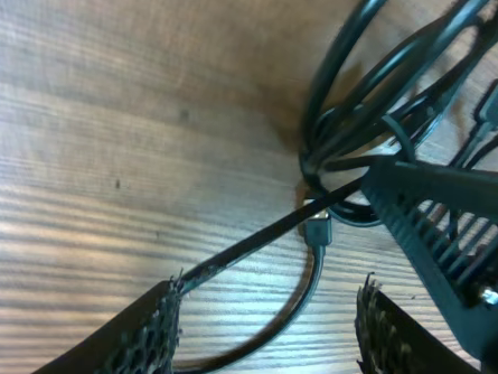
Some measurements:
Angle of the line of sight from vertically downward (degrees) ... 35
